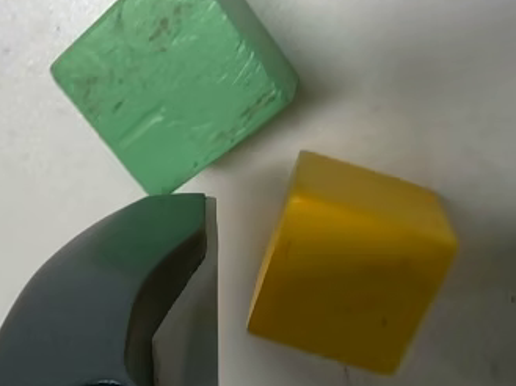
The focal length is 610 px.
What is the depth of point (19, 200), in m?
0.199
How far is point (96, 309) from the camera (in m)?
0.085
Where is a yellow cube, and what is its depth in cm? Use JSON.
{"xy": [350, 284], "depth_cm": 14.2}
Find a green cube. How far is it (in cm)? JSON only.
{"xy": [173, 68], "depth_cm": 14.0}
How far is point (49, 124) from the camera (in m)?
0.186
